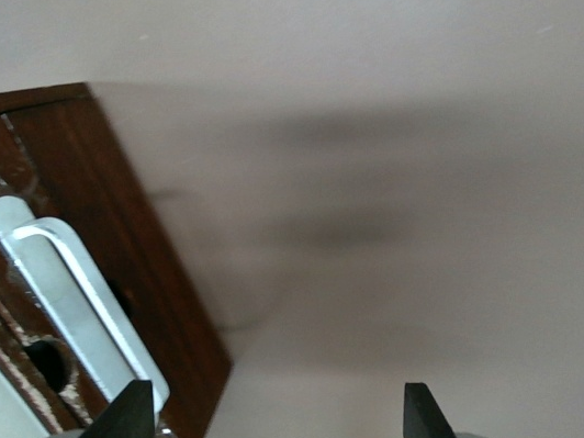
- range to the handle at column 68, row 287: 32.0 cm
- closer: the surface at column 0, row 70 or the surface at column 397, row 374: the surface at column 0, row 70
- closer: the surface at column 146, row 361 or the surface at column 12, row 369: the surface at column 12, row 369
- distance from camera to the surface at column 351, row 29: 35.5 cm
- camera-to-surface at column 92, row 99 distance: 41.4 cm
- viewer distance to the surface at column 389, row 217: 42.0 cm
- measured distance the handle at column 68, row 287 to the surface at column 351, row 29: 30.2 cm
